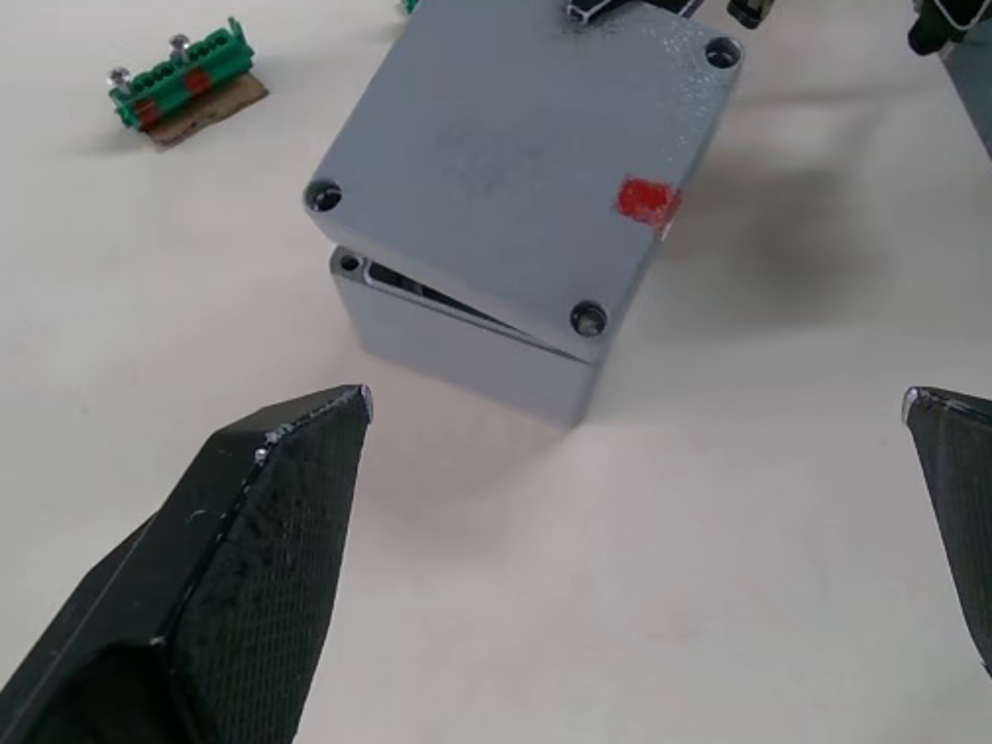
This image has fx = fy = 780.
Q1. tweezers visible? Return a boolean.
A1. False

